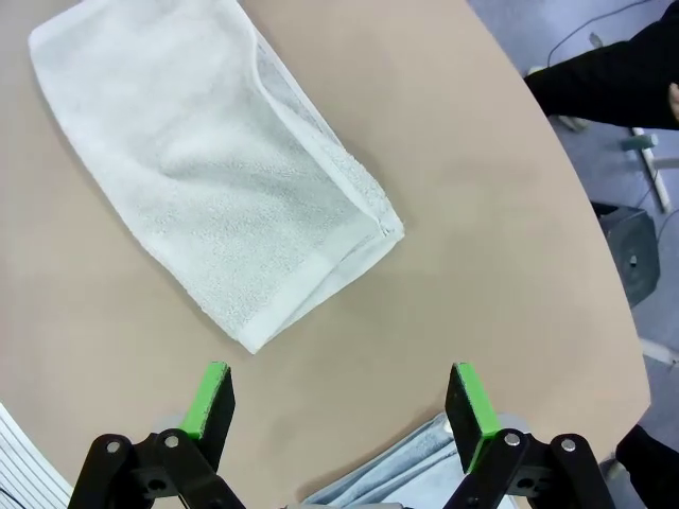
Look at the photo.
Operator: Depth of the surface at [177, 352] from the viewer? No need to be exact. Tell me briefly.
Robot: I'd estimate 28 cm.
Operator: Which has more distance from the camera: the surface at [247, 120] or the surface at [647, 368]? Tell me briefly.
Robot: The surface at [647, 368], it's more distant.
Operator: Give me the depth of the surface at [66, 169]. No need to be exact. Tell me briefly.
Robot: I'd estimate 25 cm.
Operator: Need depth of the surface at [341, 495] from the camera. No need to be exact. Tell me briefly.
Robot: Roughly 30 cm.
Operator: How far apart are the surface at [85, 312] and the surface at [116, 265] in real space, point to point? No need to be exact. Tell me briefly.
Robot: Roughly 5 cm.
